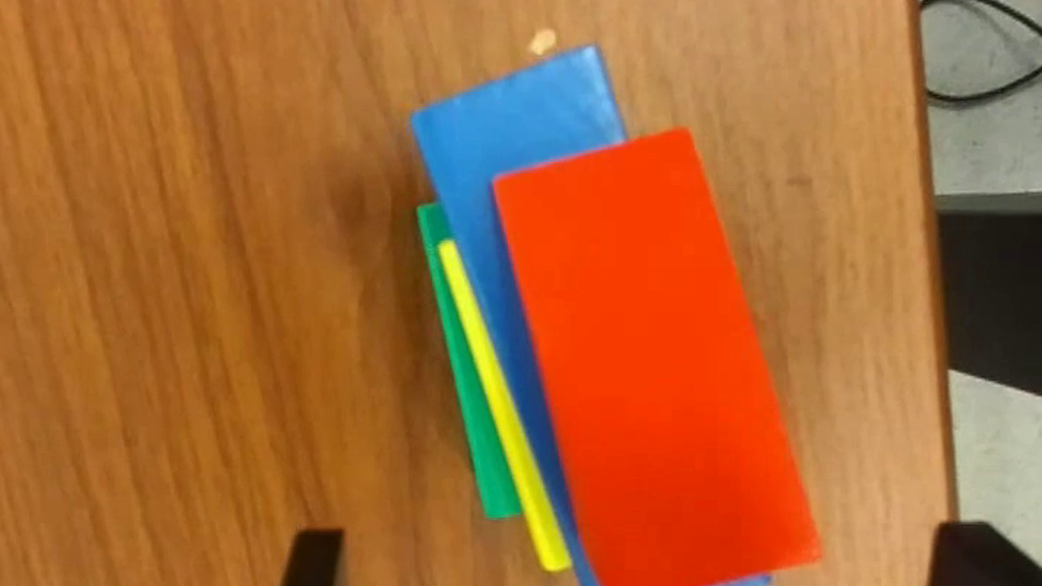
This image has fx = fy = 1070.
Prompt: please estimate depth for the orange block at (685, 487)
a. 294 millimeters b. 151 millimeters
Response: b

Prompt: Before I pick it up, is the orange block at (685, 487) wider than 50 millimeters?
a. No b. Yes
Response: a

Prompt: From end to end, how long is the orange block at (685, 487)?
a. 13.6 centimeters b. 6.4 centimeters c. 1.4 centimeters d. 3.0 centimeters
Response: b

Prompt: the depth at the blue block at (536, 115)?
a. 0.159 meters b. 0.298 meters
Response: a

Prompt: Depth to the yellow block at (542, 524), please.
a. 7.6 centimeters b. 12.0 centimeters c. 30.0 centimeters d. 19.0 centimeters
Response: d

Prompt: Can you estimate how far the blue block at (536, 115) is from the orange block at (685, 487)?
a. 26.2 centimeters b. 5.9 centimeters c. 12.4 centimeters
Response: b

